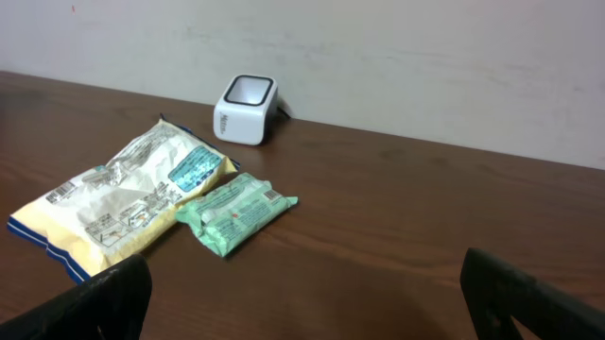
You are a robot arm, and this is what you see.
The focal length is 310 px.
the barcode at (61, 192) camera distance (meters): 0.294
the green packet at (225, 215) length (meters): 0.106
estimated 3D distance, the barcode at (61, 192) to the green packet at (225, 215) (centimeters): 15.7
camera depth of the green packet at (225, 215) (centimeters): 31.8
